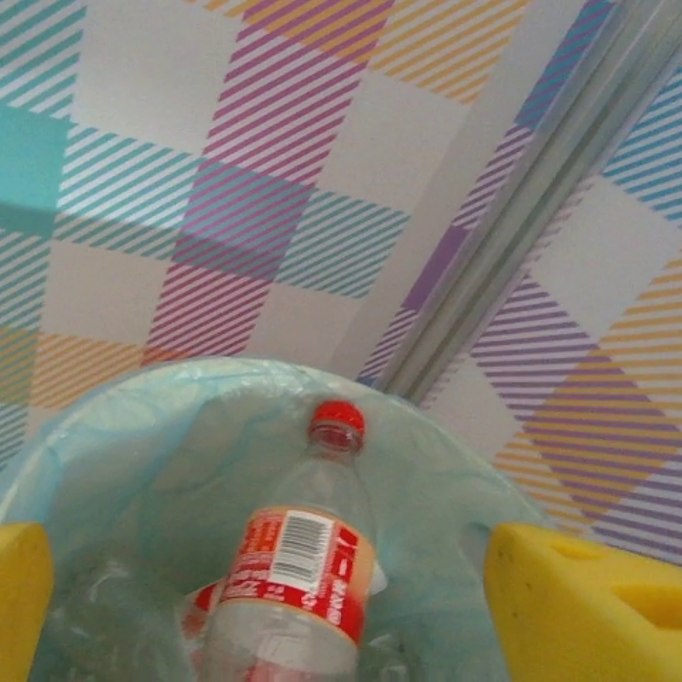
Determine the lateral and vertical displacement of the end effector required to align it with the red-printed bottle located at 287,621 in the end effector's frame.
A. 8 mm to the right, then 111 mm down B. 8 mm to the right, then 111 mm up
A
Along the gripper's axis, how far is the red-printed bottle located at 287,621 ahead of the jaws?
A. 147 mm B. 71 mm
B
